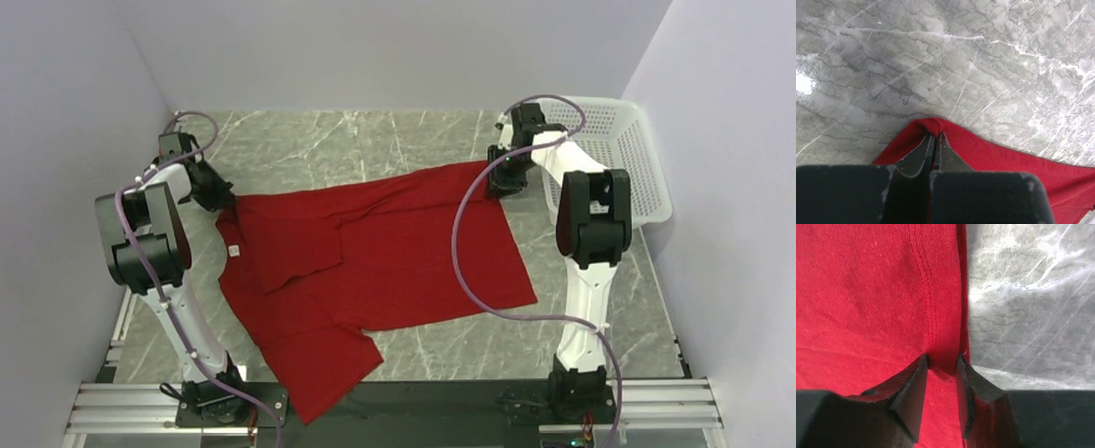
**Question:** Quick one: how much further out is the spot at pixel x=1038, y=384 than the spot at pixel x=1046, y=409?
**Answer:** My estimate is 11.1cm.

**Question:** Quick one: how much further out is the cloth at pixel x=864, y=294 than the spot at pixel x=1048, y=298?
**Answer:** My estimate is 3.1cm.

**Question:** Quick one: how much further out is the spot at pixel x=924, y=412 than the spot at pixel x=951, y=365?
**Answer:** My estimate is 4.3cm.

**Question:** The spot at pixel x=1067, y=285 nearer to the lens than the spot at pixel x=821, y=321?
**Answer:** Yes

